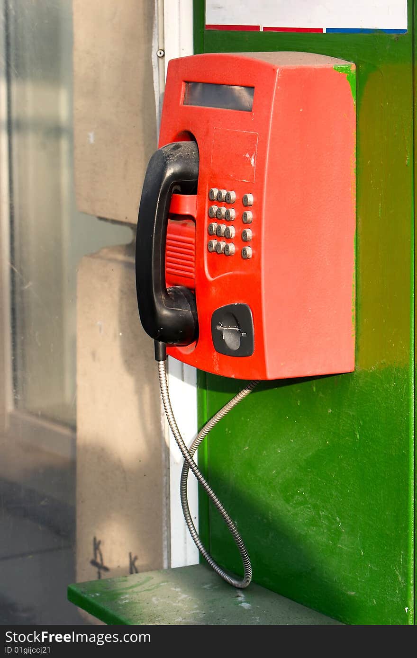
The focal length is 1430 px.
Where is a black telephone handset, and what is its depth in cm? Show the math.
Position in the image: (151, 246)
Edges: (155, 349), (167, 145)
Apparent size = sqrt((167 - 155)^2 + (349 - 145)^2) = 204 px
Actual size ≈ 21.8 cm
Distance = focal length * actual size / apparent size = 1430 * 21.8 / 204 = 152.8 cm
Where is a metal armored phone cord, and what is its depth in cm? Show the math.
Position in the image: (202, 481)
Edges: (163, 360), (230, 583)
Apparent size = sqrt((230 - 163)^2 + (583 - 360)^2) = 233 px
Actual size ≈ 26.7 cm
Distance = focal length * actual size / apparent size = 1430 * 26.7 / 233 = 163.9 cm
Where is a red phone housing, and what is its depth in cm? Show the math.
Position in the image: (283, 212)
Edges: (261, 55), (275, 378)
Apparent size = sqrt((275 - 261)^2 + (378 - 55)^2) = 323 px
Actual size ≈ 33.1 cm
Distance = focal length * actual size / apparent size = 1430 * 33.1 / 323 = 146.5 cm
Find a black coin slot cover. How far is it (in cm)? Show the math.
Position in the image: (233, 330)
Edges: (230, 304), (236, 356)
Apparent size = sqrt((236 - 230)^2 + (356 - 304)^2) = 52 px
Actual size ≈ 5.4 cm
Distance = focal length * actual size / apparent size = 1430 * 5.4 / 52 = 148.5 cm
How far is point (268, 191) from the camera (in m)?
1.423
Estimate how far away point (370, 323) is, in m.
1.476
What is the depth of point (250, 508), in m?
1.685
